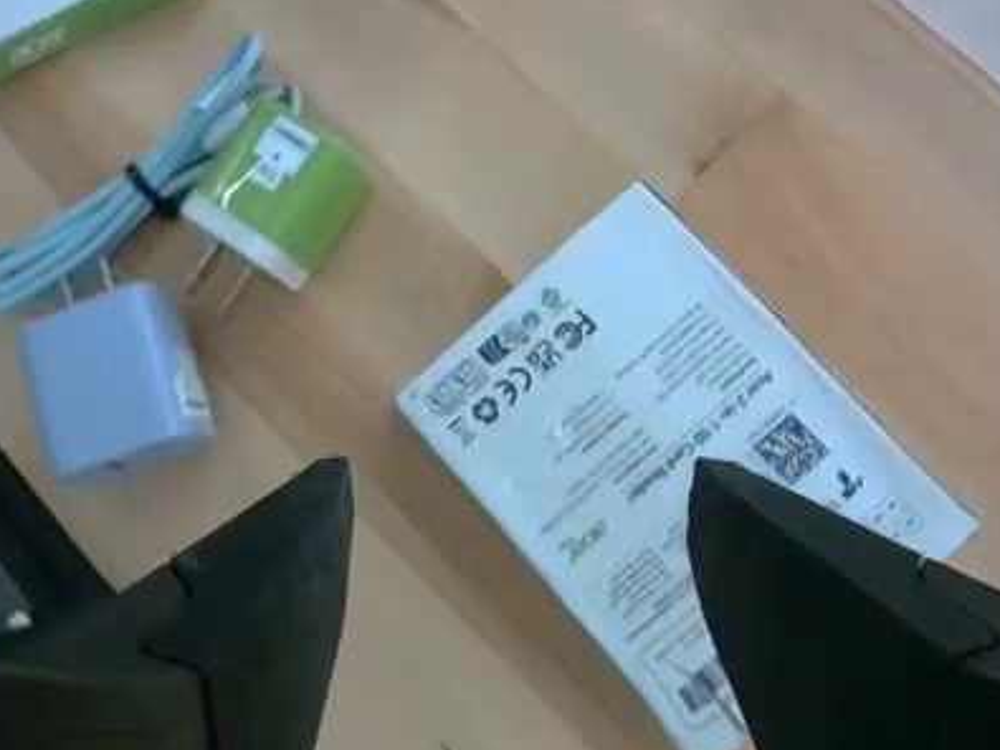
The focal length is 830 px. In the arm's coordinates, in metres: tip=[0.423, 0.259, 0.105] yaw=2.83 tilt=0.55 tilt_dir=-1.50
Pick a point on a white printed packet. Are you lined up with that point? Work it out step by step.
White printed packet: at (613, 442)
Where the gripper would land: (585, 498)
Gap right in the image ≈ 0.007 m
Gap up in the image ≈ 0.013 m
Image right, in the arm's axes = (cos(yaw), sin(yaw)) = (cos(2.83), sin(2.83)) = (-0.952, 0.307)
Image up, in the arm's axes = (-sin(yaw), cos(yaw)) = (-0.307, -0.952)
Move = gap right * image right + gap up * image up = 0.007 * (-0.952, 0.307) + 0.013 * (-0.307, -0.952) = (-0.011, -0.010) m
Target = tip + move = (0.423, 0.259) + (-0.011, -0.010) = (0.412, 0.249) m
Length of the move = sqrt((-0.011)^2 + (-0.010)^2) = 0.015 m
Lined up (within 0.02 m)? 0.015 < 0.02, so yes
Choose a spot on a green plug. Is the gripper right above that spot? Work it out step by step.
Green plug: at (272, 176)
Where the gripper would land: (585, 498)
Gap right in the image ≈ -0.075 m
Gap up in the image ≈ 0.080 m
Image right, in the arm's axes = (cos(yaw), sin(yaw)) = (cos(2.83), sin(2.83)) = (-0.952, 0.307)
Image up, in the arm's axes = (-sin(yaw), cos(yaw)) = (-0.307, -0.952)
Move = gap right * image right + gap up * image up = -0.075 * (-0.952, 0.307) + 0.080 * (-0.307, -0.952) = (0.047, -0.099) m
Target = tip + move = (0.423, 0.259) + (0.047, -0.099) = (0.470, 0.160) m
Length of the move = sqrt(0.047^2 + (-0.099)^2) = 0.110 m
Lined up (within 0.02 m)? 0.110 >= 0.02, so no
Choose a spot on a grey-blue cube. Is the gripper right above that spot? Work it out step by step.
Grey-blue cube: at (117, 391)
Where the gripper would land: (585, 498)
Gap right in the image ≈ -0.116 m
Gap up in the image ≈ 0.026 m
Image right, in the arm's axes = (cos(yaw), sin(yaw)) = (cos(2.83), sin(2.83)) = (-0.952, 0.307)
Image up, in the arm's axes = (-sin(yaw), cos(yaw)) = (-0.307, -0.952)
Move = gap right * image right + gap up * image up = -0.116 * (-0.952, 0.307) + 0.026 * (-0.307, -0.952) = (0.102, -0.060) m
Target = tip + move = (0.423, 0.259) + (0.102, -0.060) = (0.525, 0.199) m
Length of the move = sqrt(0.102^2 + (-0.060)^2) = 0.118 m
Lined up (within 0.02 m)? 0.118 >= 0.02, so no
